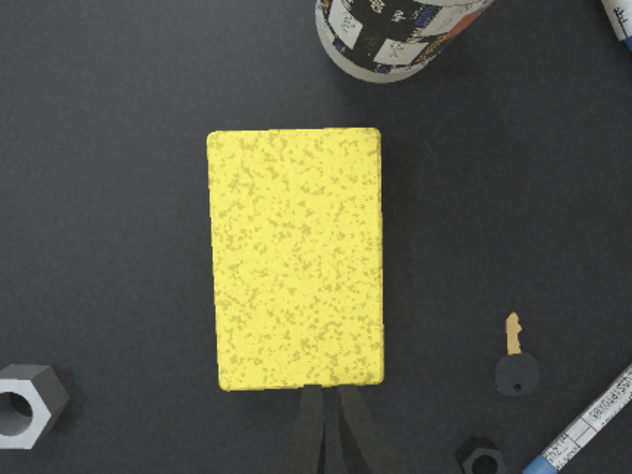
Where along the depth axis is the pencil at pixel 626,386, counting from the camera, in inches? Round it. 8 inches
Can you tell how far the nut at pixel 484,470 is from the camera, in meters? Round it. 0.22 meters
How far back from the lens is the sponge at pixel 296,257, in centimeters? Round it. 17 centimeters
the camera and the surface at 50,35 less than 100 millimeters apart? Nope
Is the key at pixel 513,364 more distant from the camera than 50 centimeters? Nope
